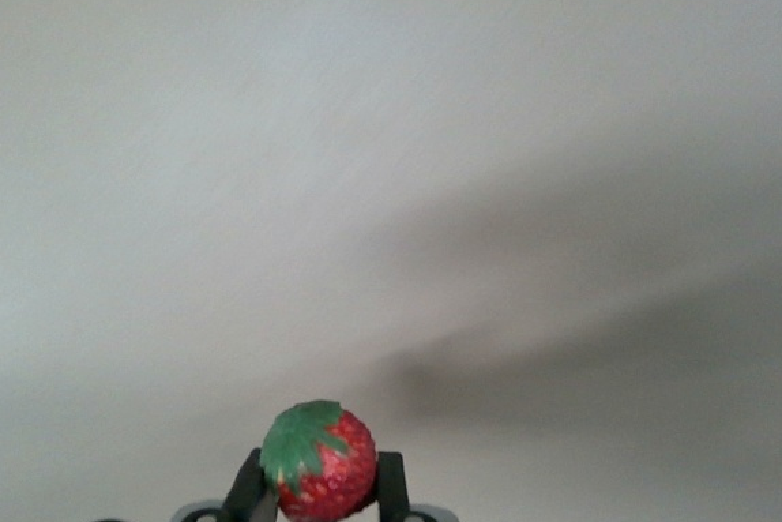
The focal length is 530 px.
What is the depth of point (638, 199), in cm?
18.8
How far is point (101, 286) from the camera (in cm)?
23.3
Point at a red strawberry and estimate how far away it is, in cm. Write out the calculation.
Location: (320, 462)
Edges: (294, 407), (347, 516)
Size in pixels = sqrt((347 - 294)^2 + (516 - 407)^2) = 121 px
Actual size ≈ 3.2 cm
Distance from the camera = focal length * actual size / size in pixels = 530 * 3.2 / 121 = 14.0 cm
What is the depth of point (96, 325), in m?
0.24
